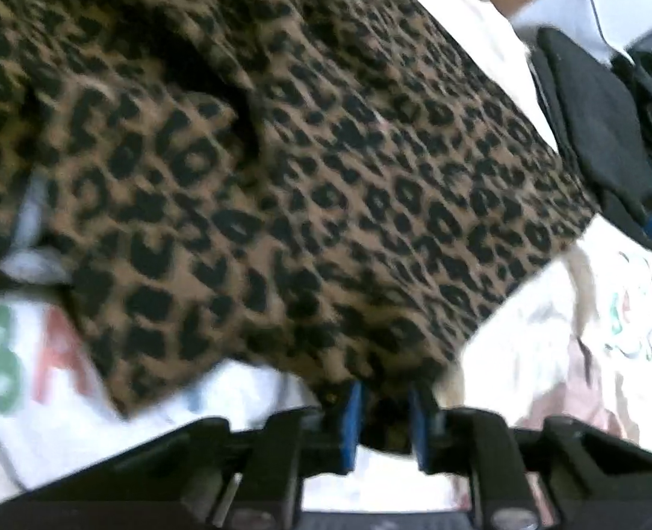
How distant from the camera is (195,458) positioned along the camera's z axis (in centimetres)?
7.6

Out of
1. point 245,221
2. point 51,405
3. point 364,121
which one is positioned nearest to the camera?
point 51,405

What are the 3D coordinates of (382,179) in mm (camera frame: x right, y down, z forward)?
(32, -50, 253)

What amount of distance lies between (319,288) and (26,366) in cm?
13.5

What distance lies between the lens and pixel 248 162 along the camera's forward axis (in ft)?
0.71

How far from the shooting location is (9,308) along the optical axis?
156 millimetres

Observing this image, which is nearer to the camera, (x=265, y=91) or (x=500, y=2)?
(x=265, y=91)

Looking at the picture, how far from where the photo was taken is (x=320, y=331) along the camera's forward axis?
188 millimetres

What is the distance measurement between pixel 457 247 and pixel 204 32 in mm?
199

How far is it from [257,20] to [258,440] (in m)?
0.25

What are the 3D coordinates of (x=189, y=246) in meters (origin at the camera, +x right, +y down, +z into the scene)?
(-0.057, -0.008, 0.180)

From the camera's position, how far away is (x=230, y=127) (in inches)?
8.43

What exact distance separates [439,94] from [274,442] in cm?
31.4

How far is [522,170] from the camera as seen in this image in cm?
33.9

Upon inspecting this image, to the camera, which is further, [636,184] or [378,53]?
[636,184]

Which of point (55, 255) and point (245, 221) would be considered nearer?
point (55, 255)

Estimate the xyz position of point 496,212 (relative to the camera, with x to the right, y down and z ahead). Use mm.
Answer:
(116, -37, 287)

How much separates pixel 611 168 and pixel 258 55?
41.5 cm

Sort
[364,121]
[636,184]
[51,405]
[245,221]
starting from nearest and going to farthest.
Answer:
[51,405], [245,221], [364,121], [636,184]

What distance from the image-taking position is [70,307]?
0.564 feet

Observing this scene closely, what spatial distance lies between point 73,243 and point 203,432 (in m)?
0.11

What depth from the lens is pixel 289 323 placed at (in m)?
0.19

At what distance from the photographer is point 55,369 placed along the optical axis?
15.9 cm
